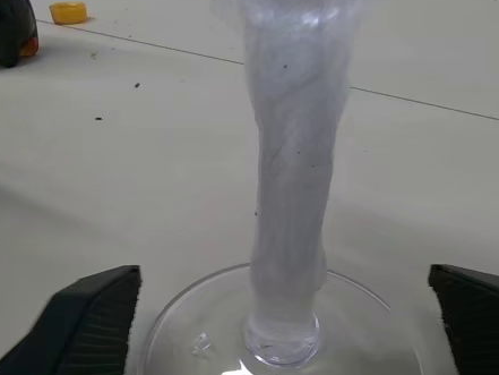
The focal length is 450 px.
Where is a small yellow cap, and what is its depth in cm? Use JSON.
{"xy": [66, 13], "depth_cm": 38.2}
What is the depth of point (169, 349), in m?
0.116
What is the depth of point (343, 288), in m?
0.128
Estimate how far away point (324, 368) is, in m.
0.111
